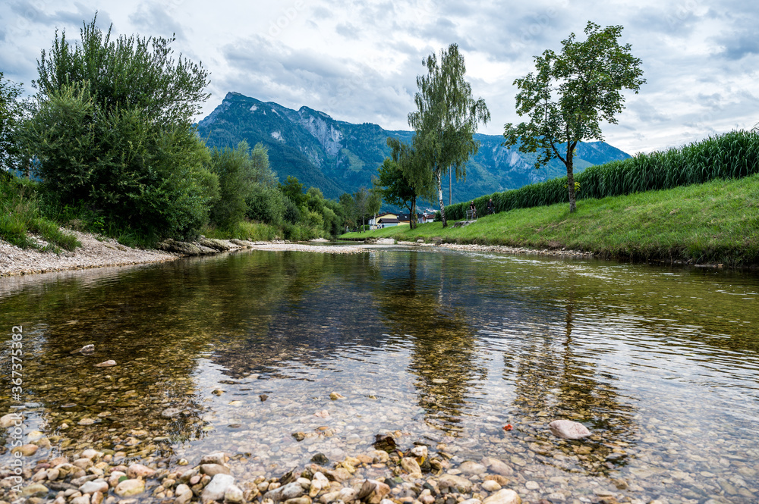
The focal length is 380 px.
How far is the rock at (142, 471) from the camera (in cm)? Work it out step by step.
Edge pixels: (127, 471), (155, 471)
Real size ≈ 14.1 cm
Size in the image = 155 - 127 = 28 px
Depth = focal length * real size / size in the image = 380 * 14.1 / 28 = 191.4 cm
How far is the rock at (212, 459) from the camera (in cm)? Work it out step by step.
Edge pixels: (201, 458), (225, 458)
Real size ≈ 12.8 cm
Size in the image = 225 - 201 = 24 px
Depth = focal length * real size / size in the image = 380 * 12.8 / 24 = 202.7 cm
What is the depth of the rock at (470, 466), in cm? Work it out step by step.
Edge pixels: (458, 466), (487, 469)
Real size ≈ 14.5 cm
Size in the image = sqrt((487 - 458)^2 + (469 - 466)^2) = 29 px
Depth = focal length * real size / size in the image = 380 * 14.5 / 29 = 190.0 cm
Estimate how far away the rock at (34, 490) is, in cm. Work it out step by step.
Edge pixels: (22, 490), (48, 490)
Real size ≈ 12.0 cm
Size in the image = 48 - 22 = 26 px
Depth = focal length * real size / size in the image = 380 * 12.0 / 26 = 175.4 cm
